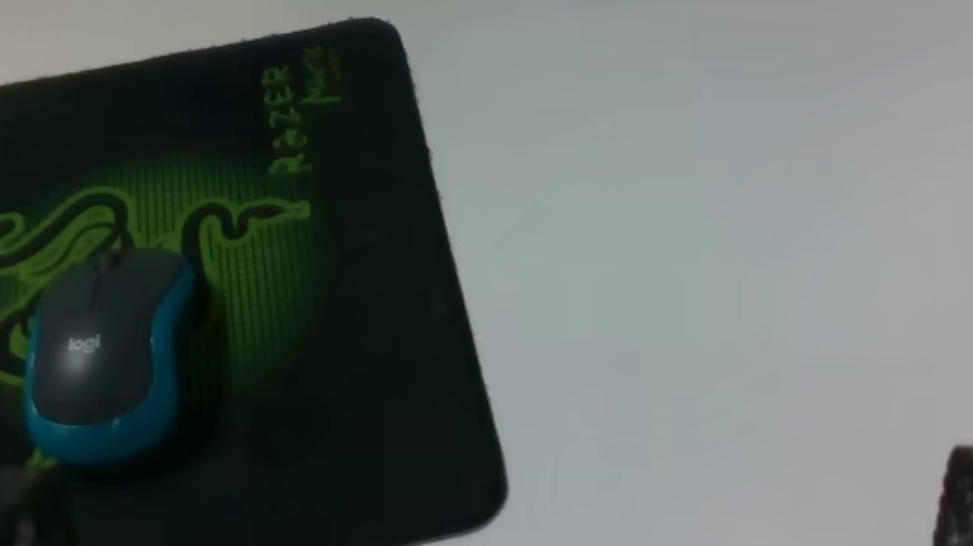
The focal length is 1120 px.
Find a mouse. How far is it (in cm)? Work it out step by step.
Pixel: (108, 322)
Edge pixels: (30, 346), (177, 364)
Size in the image = √((177 - 30)² + (364 - 346)²) = 148 px
Physical size ≈ 5.3 cm
Distance from the camera = focal length · physical size / size in the image = 1120 · 5.3 / 148 = 40.1 cm
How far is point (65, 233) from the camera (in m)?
0.480
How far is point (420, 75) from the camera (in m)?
0.520
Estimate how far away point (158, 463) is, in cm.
40.6
